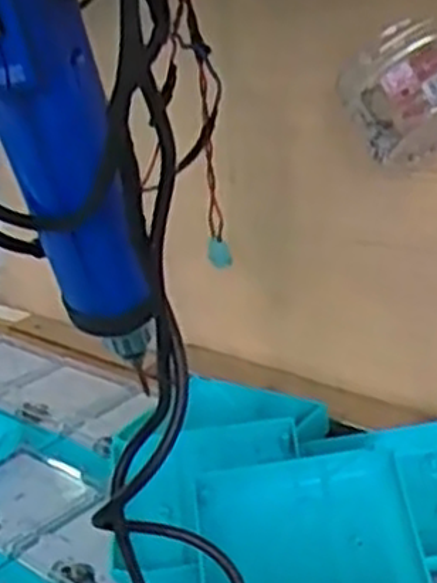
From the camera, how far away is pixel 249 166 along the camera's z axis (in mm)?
727

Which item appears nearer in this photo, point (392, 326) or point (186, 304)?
point (392, 326)

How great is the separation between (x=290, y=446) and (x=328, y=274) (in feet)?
0.52

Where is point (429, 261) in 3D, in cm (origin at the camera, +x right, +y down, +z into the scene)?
(13.9, -1.9, 63.4)

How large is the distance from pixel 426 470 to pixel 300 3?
320 mm

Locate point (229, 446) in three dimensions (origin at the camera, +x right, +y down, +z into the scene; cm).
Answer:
(0.7, 9.7, 59.8)

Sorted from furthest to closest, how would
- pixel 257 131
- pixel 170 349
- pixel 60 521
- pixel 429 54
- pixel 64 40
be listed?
pixel 257 131 → pixel 60 521 → pixel 429 54 → pixel 170 349 → pixel 64 40

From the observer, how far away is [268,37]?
2.257ft

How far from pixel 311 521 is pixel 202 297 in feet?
0.96

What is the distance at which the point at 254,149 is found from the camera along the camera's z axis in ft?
2.36

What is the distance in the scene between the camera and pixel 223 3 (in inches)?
28.29

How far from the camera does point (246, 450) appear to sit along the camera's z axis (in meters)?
0.59

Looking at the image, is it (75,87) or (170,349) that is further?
(170,349)

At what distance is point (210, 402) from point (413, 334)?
0.16 m

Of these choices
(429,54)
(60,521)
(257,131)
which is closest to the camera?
(429,54)

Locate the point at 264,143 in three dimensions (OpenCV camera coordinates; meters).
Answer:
(0.034, -0.107, 0.711)

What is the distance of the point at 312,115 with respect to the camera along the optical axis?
0.68m

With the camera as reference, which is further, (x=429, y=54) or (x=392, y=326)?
(x=392, y=326)

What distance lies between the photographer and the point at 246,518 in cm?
52.6

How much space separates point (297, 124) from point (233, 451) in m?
0.24

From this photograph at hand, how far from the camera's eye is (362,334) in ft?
2.25

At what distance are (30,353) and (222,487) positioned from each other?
377 millimetres

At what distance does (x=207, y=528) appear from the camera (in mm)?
518
